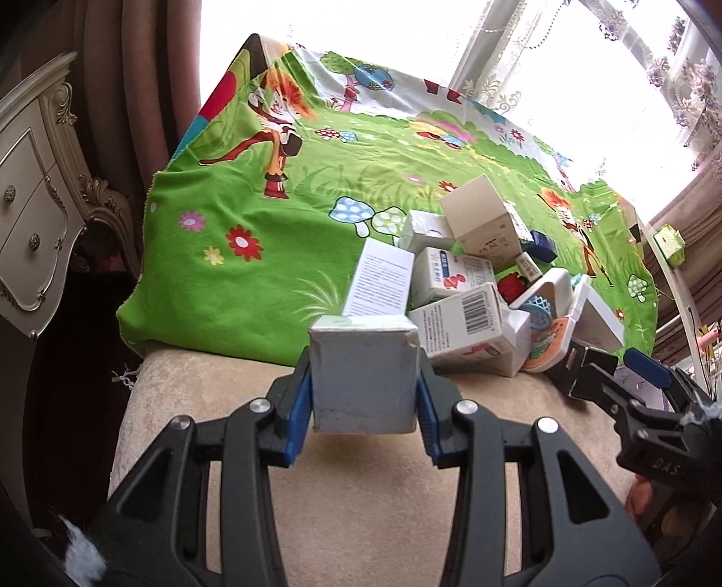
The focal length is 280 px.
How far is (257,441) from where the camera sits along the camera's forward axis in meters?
0.063

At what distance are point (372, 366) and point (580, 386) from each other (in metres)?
0.168

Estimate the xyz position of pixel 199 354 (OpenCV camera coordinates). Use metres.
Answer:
(-0.118, 0.052, 0.169)

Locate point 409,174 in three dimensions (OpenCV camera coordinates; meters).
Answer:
(0.060, -0.147, 0.359)

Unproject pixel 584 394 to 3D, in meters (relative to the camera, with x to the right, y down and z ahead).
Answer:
(0.160, 0.083, 0.143)

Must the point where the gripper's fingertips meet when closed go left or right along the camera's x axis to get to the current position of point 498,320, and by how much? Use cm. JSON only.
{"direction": "right", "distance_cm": 8.1}

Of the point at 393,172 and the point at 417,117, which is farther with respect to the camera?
the point at 417,117

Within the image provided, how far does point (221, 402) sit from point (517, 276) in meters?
0.274

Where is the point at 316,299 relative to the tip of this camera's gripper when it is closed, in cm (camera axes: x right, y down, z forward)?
(-3.9, -2.0, 8.9)

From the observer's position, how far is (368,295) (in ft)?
0.623

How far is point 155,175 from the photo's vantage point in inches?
7.49

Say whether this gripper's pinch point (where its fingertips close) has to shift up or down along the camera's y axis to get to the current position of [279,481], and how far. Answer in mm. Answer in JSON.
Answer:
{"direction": "down", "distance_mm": 54}

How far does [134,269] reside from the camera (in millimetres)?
563

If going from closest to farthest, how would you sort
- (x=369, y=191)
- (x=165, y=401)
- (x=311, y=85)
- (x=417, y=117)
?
1. (x=165, y=401)
2. (x=369, y=191)
3. (x=311, y=85)
4. (x=417, y=117)

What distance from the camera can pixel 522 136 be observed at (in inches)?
23.12

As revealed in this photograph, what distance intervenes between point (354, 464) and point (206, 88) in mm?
661

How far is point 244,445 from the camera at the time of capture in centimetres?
5.8

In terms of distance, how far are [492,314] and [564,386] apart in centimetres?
9.6

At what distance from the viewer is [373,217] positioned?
28.5 cm

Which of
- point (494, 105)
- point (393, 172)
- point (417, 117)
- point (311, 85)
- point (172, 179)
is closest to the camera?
point (172, 179)

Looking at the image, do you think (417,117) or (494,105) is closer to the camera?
(417,117)

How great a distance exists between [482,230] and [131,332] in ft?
1.019

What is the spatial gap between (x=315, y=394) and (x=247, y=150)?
262 mm

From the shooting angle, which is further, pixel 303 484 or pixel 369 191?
pixel 369 191

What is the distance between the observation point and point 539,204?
0.450m

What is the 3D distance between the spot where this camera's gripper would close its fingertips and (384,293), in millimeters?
70

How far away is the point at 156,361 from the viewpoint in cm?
15.7
